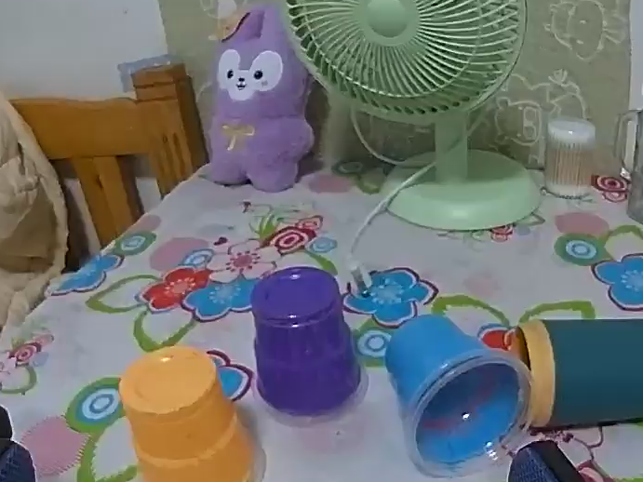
Suppose the right side of the image were blacked out. Would the blue cup near (462, 394) be hidden?
(A) no
(B) yes
Answer:
B
Which word wrongly describes where the purple cup near (308, 373) is relative to the orange cup near (194, 448), right or left?
(A) right
(B) left
Answer:
B
To move the view from the purple cup near (308, 373) over to the blue cup near (462, 394), should the camera pan left or right?
(A) left
(B) right
Answer:
B
If y increases upward from the bottom of the image, is the y of the orange cup near (194, 448) minus the y of the purple cup near (308, 373) positive or negative?
(A) negative
(B) positive
Answer:
A
